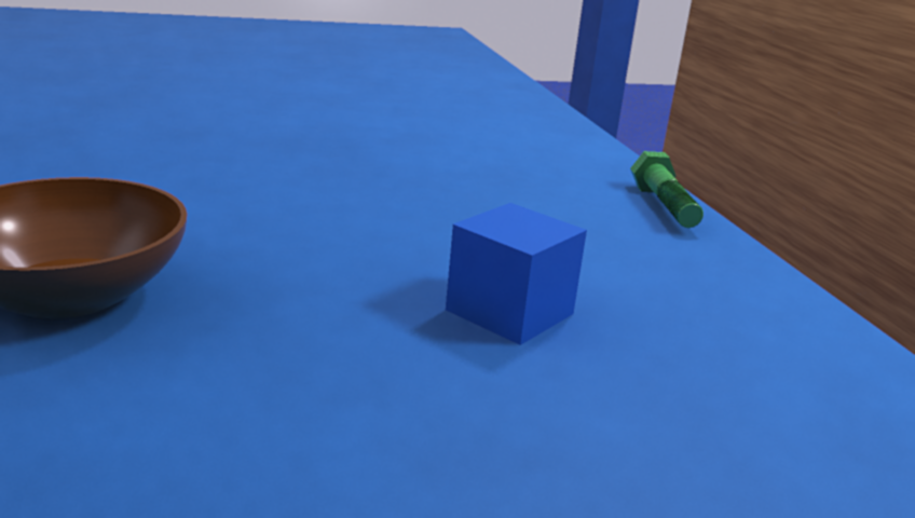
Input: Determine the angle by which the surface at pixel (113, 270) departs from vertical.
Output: roughly 13 deg
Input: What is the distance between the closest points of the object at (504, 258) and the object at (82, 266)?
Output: roughly 11.4 cm
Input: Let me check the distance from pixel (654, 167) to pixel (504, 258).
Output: roughly 22.9 cm
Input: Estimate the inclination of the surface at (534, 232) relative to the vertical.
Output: roughly 90 deg
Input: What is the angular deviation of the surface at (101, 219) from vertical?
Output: roughly 38 deg
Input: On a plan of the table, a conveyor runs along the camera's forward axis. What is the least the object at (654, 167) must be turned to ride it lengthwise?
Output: roughly 6 deg
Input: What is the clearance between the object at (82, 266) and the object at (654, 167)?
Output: roughly 27.3 cm
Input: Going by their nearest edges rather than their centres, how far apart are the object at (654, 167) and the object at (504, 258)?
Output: roughly 13.1 cm
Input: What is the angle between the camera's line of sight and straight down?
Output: roughly 66 deg
